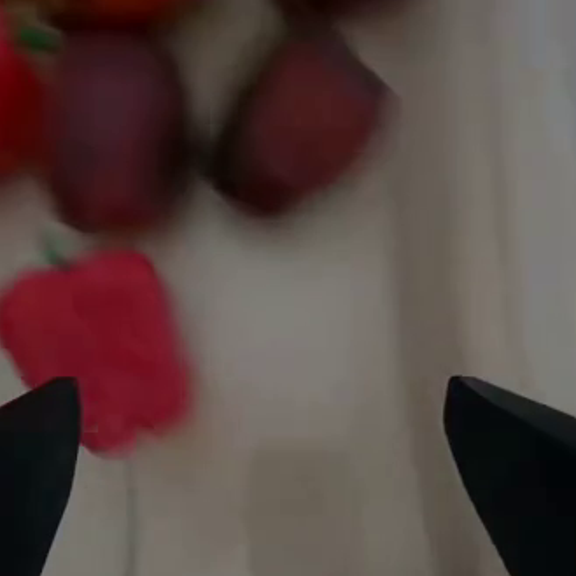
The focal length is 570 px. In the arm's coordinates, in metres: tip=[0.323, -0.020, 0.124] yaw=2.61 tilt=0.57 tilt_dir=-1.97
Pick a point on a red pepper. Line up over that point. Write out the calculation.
Red pepper: pixel (93, 340)
Going straight down, the gripper lands at: (266, 412)
Error right in the image ≈ -0.056 m
Error up in the image ≈ 0.023 m
Image right, in the arm's axes = (cos(yaw), sin(yaw)) = (cos(2.61), sin(2.61)) = (-0.862, 0.507)
Image up, in the arm's axes = (-sin(yaw), cos(yaw)) = (-0.507, -0.862)
Move = error right × image right + error up × image up = -0.056 × (-0.862, 0.507) + 0.023 × (-0.507, -0.862) = (0.037, -0.048) m
New position = tip + move = (0.323, -0.020) + (0.037, -0.048) = (0.360, -0.068) m
Distance to move = √(0.037² + (-0.048)²) = 0.061 m
Lined up to begin with (within 0.02 m)? 0.061 ≥ 0.02, so no
